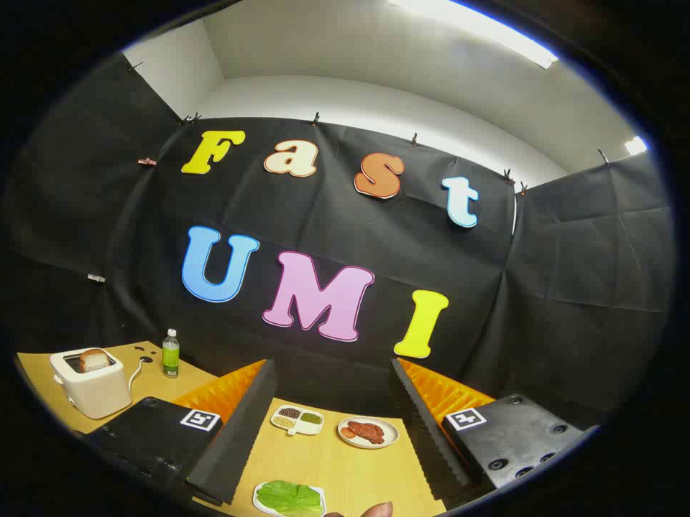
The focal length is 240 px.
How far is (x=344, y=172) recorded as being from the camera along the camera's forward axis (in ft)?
3.066

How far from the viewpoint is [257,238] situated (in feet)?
2.798

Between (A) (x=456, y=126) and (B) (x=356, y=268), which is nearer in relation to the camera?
(B) (x=356, y=268)

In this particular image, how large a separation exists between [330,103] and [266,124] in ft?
1.482

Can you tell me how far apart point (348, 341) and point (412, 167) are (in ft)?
2.875

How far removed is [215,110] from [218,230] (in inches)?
43.82

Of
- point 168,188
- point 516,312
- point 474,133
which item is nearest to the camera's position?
point 516,312

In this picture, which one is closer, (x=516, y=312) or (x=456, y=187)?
(x=516, y=312)

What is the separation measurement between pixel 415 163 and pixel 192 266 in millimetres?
1092

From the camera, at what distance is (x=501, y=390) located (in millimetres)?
660

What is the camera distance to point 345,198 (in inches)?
35.70

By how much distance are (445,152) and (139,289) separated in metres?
1.664

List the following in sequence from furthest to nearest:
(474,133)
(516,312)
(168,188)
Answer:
(474,133) > (168,188) > (516,312)

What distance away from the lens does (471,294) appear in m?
0.852

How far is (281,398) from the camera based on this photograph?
72.3 cm

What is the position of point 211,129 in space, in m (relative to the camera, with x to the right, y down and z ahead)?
(-0.736, -0.844, 0.972)

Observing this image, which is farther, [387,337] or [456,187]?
[456,187]

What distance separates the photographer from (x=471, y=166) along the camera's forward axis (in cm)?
99.0

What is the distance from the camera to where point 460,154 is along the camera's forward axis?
108.5 cm

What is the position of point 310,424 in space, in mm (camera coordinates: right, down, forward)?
(-98, 568, 529)

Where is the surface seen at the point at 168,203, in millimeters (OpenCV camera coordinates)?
(-835, -313, 864)

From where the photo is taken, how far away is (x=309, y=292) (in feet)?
2.680

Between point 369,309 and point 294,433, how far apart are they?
21.38 inches
